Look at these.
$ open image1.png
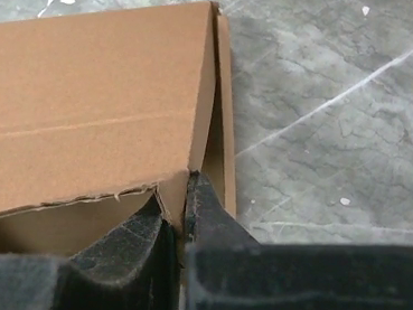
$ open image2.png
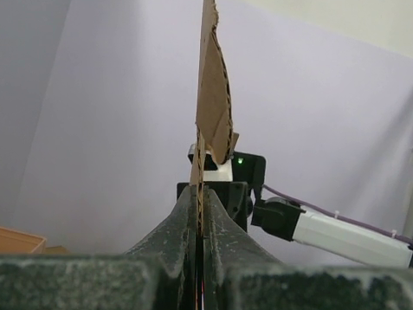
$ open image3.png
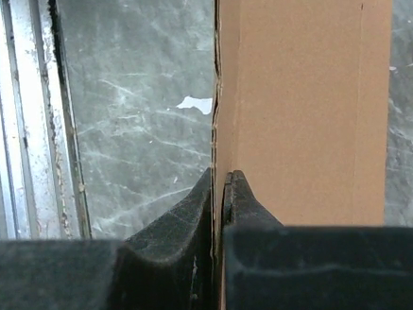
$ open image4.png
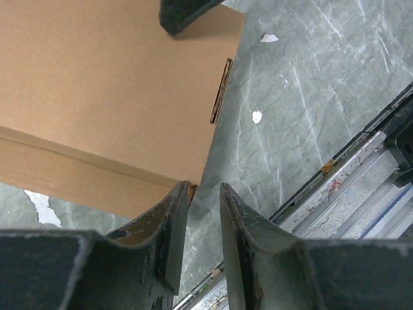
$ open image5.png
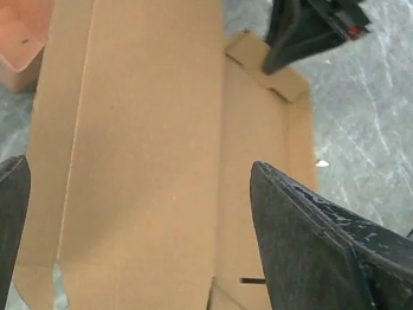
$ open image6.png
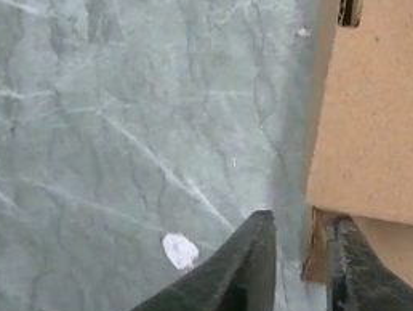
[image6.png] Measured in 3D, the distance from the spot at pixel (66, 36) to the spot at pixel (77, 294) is 72mm.
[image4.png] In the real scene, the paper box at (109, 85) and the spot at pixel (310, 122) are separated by 168mm, point to point.
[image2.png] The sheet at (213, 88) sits 134mm from the camera.
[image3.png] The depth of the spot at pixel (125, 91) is 369mm.
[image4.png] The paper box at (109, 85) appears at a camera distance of 152mm.
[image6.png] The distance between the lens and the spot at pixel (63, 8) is 174mm.
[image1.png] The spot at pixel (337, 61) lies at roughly 243mm from the camera.
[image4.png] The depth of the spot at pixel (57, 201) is 181mm.
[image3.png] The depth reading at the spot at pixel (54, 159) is 380mm.
